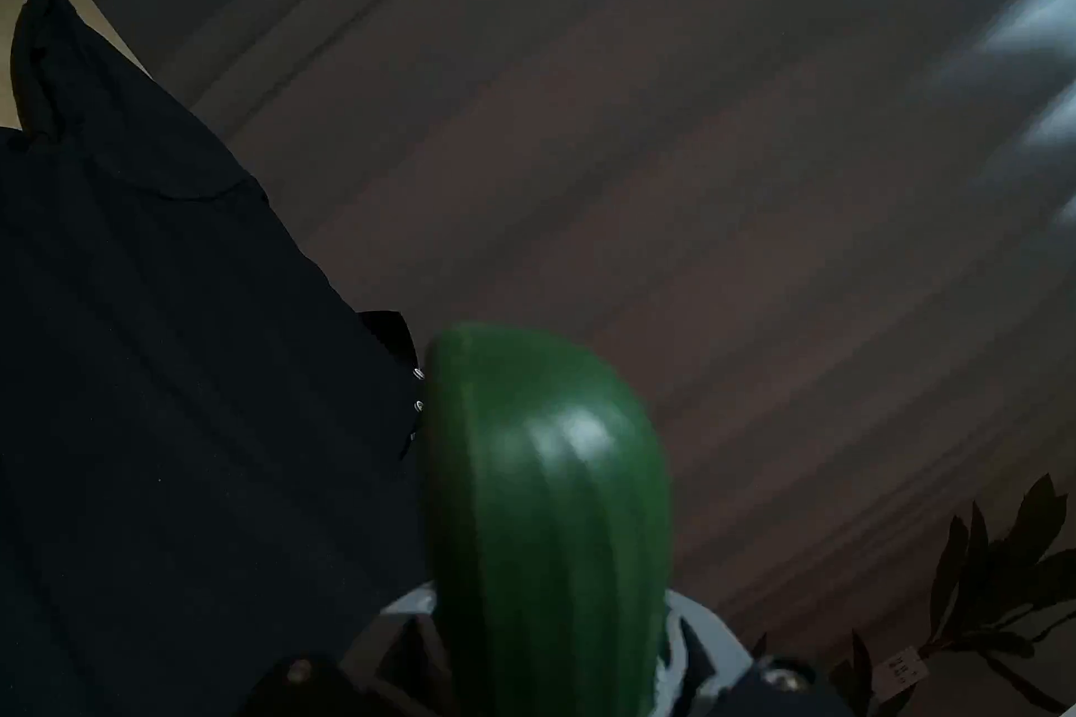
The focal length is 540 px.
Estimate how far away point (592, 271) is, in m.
1.01
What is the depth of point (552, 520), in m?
0.07
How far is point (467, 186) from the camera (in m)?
0.92
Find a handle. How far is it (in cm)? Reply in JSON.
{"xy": [547, 559], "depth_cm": 6.6}
